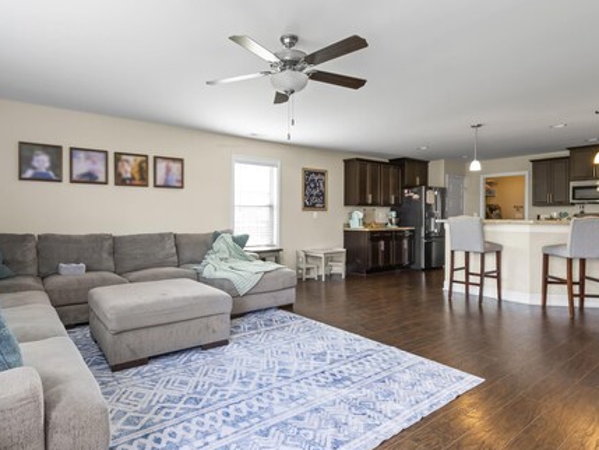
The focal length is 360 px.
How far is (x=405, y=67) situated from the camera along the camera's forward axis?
129 inches

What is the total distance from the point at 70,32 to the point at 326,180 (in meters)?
5.17

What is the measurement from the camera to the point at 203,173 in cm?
541

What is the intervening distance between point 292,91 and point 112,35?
1.37 m

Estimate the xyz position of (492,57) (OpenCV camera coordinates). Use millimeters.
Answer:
(1533, -1358, 3168)

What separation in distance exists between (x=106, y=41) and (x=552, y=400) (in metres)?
3.81

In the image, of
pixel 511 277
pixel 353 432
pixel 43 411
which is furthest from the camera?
pixel 511 277

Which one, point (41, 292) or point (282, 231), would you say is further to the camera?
point (282, 231)

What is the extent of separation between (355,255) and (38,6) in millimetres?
6087

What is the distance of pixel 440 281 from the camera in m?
6.45

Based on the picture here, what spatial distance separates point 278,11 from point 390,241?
5760mm

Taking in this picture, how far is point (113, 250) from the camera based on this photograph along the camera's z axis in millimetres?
4231

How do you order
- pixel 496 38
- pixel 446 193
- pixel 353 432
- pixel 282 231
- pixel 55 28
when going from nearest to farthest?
pixel 353 432 → pixel 55 28 → pixel 496 38 → pixel 282 231 → pixel 446 193

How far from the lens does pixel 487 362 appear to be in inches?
117

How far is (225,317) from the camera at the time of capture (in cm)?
305

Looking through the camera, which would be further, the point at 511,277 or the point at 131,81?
the point at 511,277

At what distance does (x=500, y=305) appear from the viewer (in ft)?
15.5

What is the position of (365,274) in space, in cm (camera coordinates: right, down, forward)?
(117, 93, 704)

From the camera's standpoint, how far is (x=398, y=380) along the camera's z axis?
257cm

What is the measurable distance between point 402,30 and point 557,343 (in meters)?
2.91

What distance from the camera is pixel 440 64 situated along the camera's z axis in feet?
10.7

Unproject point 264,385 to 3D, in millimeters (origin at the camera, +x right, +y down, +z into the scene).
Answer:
(-248, 1063, 2413)

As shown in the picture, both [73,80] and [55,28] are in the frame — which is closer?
[55,28]
